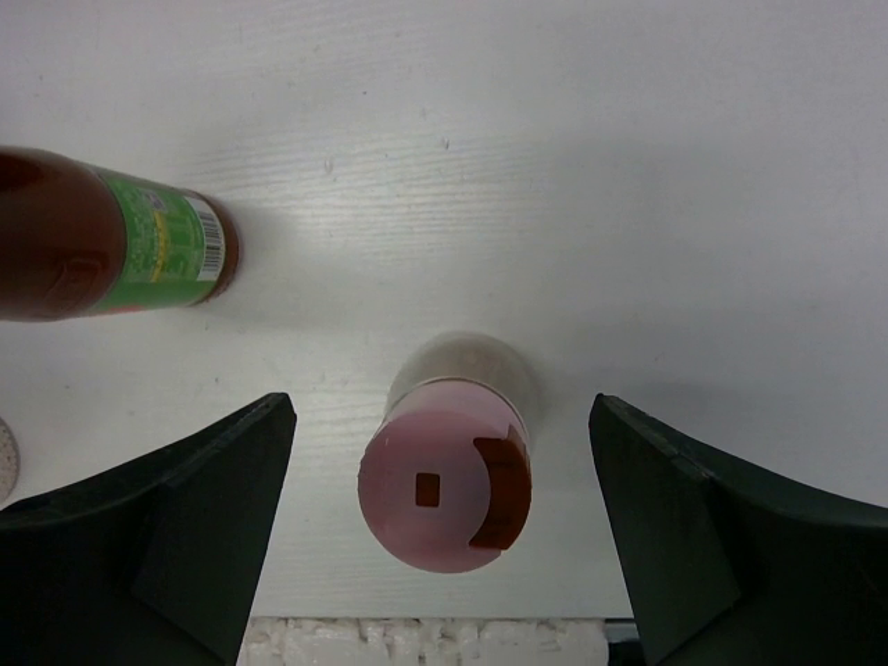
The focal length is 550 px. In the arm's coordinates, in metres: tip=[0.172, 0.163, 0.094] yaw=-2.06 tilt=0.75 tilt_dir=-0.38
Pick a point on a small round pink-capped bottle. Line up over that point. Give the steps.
Small round pink-capped bottle: pixel (444, 487)
Where the gripper would land: (439, 407)
Offset right in the image ≈ 0.002 m
Offset up in the image ≈ -0.019 m
Image right, in the arm's axes = (cos(yaw), sin(yaw)) = (cos(-2.06), sin(-2.06)) = (-0.470, -0.883)
Image up, in the arm's axes = (-sin(yaw), cos(yaw)) = (0.883, -0.470)
Move = offset right × image right + offset up × image up = 0.002 × (-0.470, -0.883) + (-0.019) × (0.883, -0.470) = (-0.018, 0.007) m
Goal = tip + move = (0.172, 0.163) + (-0.018, 0.007) = (0.154, 0.170) m
Length of the move = √((-0.018)² + 0.007²) = 0.019 m
Lined up to begin with (within 0.02 m)? 0.019 < 0.02, so yes
